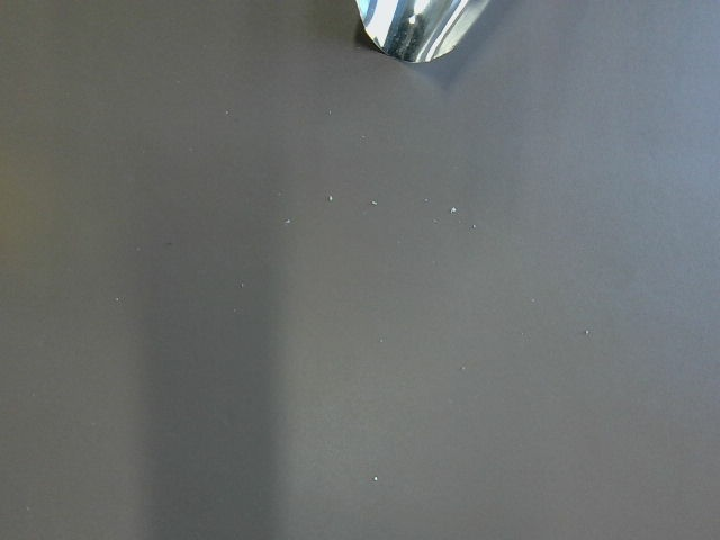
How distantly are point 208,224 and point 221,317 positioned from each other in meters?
0.06

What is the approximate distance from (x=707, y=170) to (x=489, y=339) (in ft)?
0.60

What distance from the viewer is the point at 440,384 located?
35.0cm

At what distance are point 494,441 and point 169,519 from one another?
227 millimetres

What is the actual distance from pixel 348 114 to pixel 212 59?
0.308 ft

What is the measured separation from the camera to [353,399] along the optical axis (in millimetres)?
349

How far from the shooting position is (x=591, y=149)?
1.121 feet

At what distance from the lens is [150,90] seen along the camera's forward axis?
1.095 feet

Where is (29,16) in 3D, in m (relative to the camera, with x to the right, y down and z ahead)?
(-0.211, -0.161, 0.329)

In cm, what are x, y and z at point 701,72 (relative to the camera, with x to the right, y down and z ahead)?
(22.5, -12.9, 34.0)

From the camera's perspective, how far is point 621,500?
357 millimetres

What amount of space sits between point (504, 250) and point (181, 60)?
9.59 inches

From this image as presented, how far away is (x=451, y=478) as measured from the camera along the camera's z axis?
1.160ft

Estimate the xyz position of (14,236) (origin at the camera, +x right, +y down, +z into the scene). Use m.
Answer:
(-0.226, -0.020, 0.338)

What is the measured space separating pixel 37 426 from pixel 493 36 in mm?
396

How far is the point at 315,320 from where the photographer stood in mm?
345

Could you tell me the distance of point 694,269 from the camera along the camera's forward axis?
348mm

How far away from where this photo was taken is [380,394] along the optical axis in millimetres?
349
